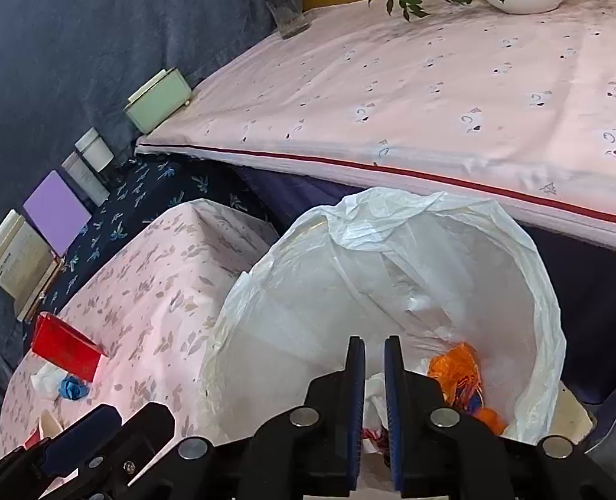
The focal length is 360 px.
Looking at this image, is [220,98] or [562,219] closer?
[562,219]

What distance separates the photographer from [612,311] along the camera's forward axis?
1.283 ft

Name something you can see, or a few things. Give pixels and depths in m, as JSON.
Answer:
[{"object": "orange snack wrapper", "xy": [458, 371], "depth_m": 0.378}, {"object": "white plastic bag", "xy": [490, 282], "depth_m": 0.263}]

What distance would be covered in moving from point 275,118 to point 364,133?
16.6cm

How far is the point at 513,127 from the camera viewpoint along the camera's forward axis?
0.25m

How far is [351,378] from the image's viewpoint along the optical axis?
9.6cm

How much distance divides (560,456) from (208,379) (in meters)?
0.25

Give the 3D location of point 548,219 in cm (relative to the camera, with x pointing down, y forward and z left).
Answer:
(-2.1, 20.4, -15.9)

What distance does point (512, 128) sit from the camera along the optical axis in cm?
24.6

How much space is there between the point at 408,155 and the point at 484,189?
75mm

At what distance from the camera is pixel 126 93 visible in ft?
3.20

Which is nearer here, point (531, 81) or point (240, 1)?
point (531, 81)

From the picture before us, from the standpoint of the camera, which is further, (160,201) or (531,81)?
(160,201)

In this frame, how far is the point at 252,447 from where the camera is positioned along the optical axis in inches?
2.75

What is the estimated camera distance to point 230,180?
3.079 ft

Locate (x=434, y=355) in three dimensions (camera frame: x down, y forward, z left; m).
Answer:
(0.136, 0.430, -0.158)

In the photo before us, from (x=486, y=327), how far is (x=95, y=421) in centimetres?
32.9

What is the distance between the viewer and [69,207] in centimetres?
95.2
